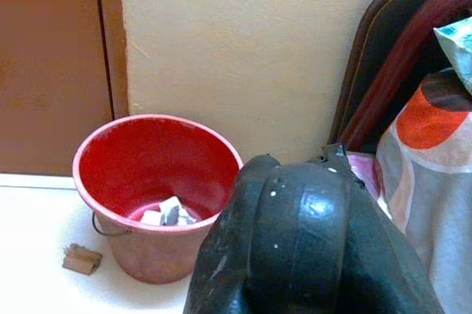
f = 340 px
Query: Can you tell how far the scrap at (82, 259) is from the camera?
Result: About 71.9 cm.
